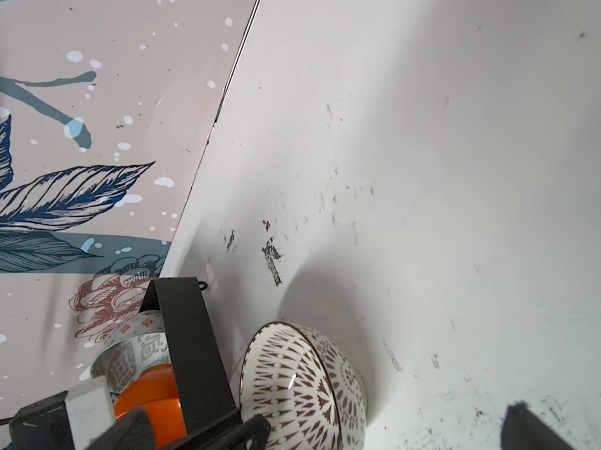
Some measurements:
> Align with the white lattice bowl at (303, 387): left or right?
Left
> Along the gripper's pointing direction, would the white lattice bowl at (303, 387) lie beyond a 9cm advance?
Yes
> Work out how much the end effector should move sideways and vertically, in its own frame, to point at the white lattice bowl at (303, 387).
1.6cm left, then 14.5cm down
